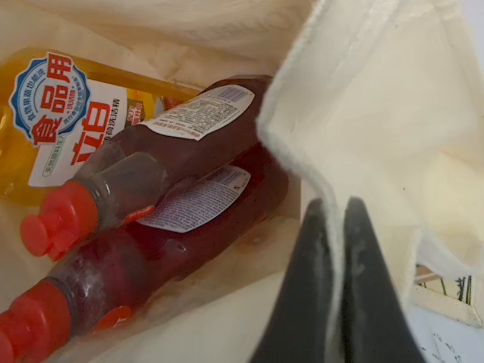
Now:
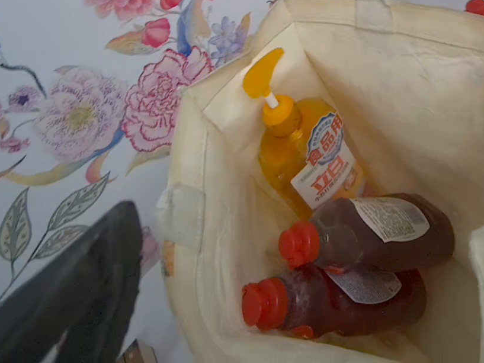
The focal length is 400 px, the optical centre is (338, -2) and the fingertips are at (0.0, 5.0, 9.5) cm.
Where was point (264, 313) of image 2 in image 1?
[23, 347]
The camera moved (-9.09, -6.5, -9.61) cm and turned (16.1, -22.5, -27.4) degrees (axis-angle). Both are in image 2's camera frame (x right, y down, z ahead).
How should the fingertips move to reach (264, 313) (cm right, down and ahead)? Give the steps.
In image 1: (23, 347)
Lens distortion: small
Without the rotation = (23, 347) rotated by (-16.1, 22.5, 27.4) degrees = (50, 290)
Parallax in x = 50 - 264 = -214 px
Pixels from centre = 50 - 338 = -288 px
Depth = (focal length * move right - pixels from centre * move ahead) / parallax = (400 * (-9.09) - (-288) * (-9.61)) / (-214) = (-3636 - 2767.68) / (-214) = -6403.68 / (-214) = 29.9 cm
Right of the camera ~ -5.6 cm
Down from the camera ~ 22.1 cm
Offset = (right, down, depth) - fingertips = (-5.6, 22.1, 29.9) - (0.0, 5.0, 9.5) = (-5.6, 17.1, 20.4) cm
Between the fingers? no
